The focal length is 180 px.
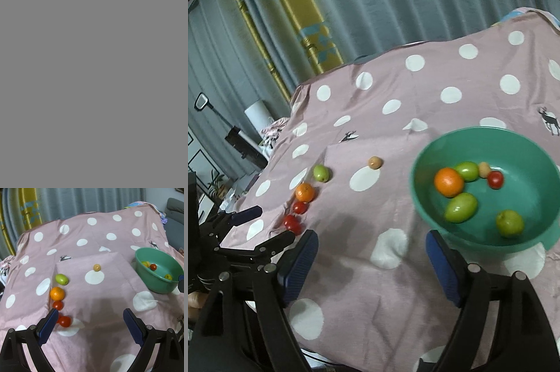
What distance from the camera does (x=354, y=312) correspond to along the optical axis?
182 mm

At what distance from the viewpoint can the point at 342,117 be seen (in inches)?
25.82

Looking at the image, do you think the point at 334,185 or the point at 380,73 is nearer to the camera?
the point at 334,185

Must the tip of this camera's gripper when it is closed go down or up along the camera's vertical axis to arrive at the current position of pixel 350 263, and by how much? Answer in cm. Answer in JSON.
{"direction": "down", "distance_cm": 6.3}

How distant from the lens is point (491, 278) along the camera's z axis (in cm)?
6.5

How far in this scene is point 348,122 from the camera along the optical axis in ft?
1.984

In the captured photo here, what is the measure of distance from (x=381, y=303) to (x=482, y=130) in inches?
11.37

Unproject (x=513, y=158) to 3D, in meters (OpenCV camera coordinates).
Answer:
(0.223, -0.044, 0.212)

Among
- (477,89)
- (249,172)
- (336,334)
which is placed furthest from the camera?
(249,172)

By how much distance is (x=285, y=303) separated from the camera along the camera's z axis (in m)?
0.059

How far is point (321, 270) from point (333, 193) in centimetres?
18.1

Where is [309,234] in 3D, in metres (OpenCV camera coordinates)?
(-0.041, 0.031, 0.104)

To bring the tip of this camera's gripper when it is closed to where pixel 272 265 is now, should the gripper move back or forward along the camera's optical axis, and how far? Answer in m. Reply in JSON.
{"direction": "back", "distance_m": 0.056}

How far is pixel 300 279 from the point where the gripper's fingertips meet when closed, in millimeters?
66

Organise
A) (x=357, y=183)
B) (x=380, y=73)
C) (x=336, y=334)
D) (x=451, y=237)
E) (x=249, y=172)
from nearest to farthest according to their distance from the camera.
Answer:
(x=451, y=237), (x=336, y=334), (x=357, y=183), (x=380, y=73), (x=249, y=172)

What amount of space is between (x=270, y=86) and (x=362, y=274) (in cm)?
145.0

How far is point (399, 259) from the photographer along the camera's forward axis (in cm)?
18.7

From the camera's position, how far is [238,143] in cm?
112.1

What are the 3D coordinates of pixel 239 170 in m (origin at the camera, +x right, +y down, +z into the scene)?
(-1.788, -0.210, 1.831)

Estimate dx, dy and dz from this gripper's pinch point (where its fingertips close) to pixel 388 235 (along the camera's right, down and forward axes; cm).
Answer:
(1.9, 3.1, 11.0)

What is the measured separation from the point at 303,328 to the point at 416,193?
25.4 centimetres

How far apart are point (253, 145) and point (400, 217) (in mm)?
1537

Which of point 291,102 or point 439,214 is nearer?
point 439,214

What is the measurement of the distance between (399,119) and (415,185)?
13.40 inches

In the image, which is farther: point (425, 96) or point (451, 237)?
point (425, 96)

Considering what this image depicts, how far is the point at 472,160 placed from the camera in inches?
10.49

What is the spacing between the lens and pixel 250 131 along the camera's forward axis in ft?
4.414
